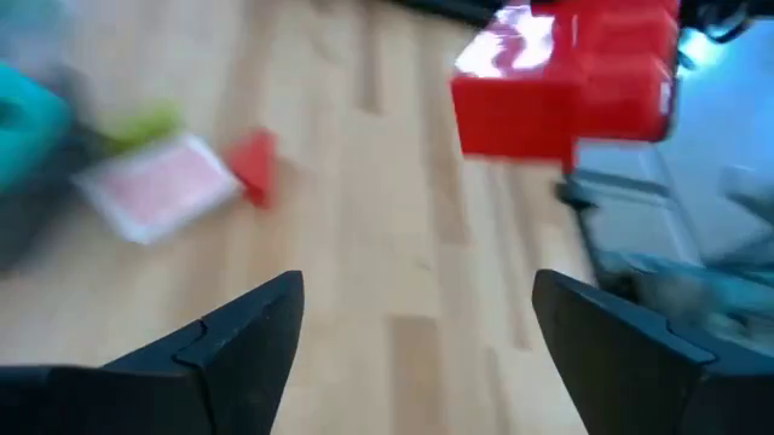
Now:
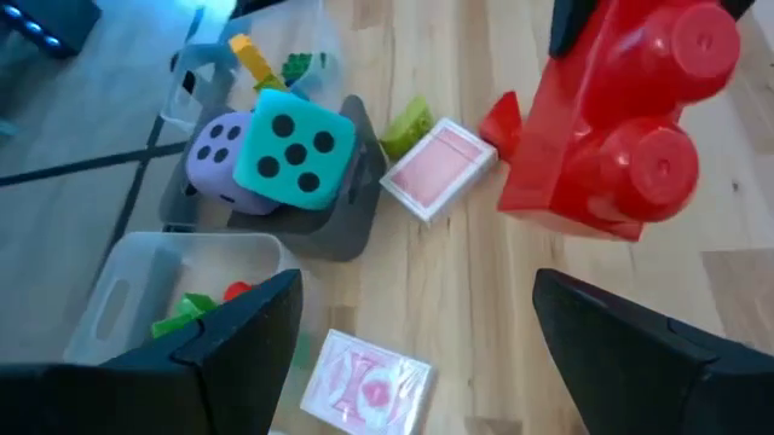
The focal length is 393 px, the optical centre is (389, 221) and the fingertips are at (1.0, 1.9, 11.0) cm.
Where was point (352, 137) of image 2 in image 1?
[49, 114]
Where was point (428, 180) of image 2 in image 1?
[150, 195]
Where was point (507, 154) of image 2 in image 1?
[250, 191]
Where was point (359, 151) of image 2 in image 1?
[55, 134]
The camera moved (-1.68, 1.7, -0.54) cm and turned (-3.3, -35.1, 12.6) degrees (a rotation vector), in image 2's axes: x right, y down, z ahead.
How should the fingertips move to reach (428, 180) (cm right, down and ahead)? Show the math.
In image 1: (150, 195)
Lens distortion: small
Corrected for the turn = (150, 195) rotated by (3.3, 35.1, -12.6) degrees = (411, 198)
Shift in y = 198 - 180 = 18 px
Pixels from centre = 198 - 221 = -23 px
Depth = (focal length * move down - pixels from centre * move ahead) / shift = (393 * 1.7 - (-23) * (-0.54)) / 18 = (668.1 - 12.42) / 18 = 655.68 / 18 = 36.4 cm
Right of the camera = (x - centre x) * depth / focal length = (428 - 389) * 36.4 / 393 = 3.6 cm
Down from the camera = (y - centre y) * depth / focal length = (180 - 221) * 36.4 / 393 = -3.8 cm
From the fingertips = (right, down, depth) - fingertips = (3.6, -3.8, 36.4) - (1.0, 1.9, 11.0) = (2.6, -5.7, 25.4) cm
Is that point where the fingertips would close? no
